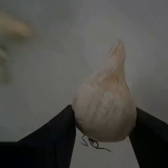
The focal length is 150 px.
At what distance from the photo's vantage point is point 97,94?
0.288 ft

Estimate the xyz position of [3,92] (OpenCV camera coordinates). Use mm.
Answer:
(-133, 14, 253)

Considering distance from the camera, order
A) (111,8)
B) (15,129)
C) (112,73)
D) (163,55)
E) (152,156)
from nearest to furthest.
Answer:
1. (152,156)
2. (112,73)
3. (163,55)
4. (111,8)
5. (15,129)

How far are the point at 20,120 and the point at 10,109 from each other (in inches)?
1.11

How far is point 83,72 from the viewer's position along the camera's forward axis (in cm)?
18.5

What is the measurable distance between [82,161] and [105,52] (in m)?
0.131

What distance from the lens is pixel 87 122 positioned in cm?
8.8

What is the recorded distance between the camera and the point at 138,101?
0.506ft

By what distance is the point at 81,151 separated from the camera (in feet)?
0.592

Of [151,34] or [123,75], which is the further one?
[151,34]

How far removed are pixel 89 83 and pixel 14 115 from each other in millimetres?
187

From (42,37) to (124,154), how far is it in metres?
0.184

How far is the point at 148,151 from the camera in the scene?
0.073m

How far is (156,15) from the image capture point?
0.151 metres

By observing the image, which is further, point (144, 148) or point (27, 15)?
point (27, 15)

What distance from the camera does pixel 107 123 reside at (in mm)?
85

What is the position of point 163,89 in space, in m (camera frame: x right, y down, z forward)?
(0.077, 0.005, 0.144)
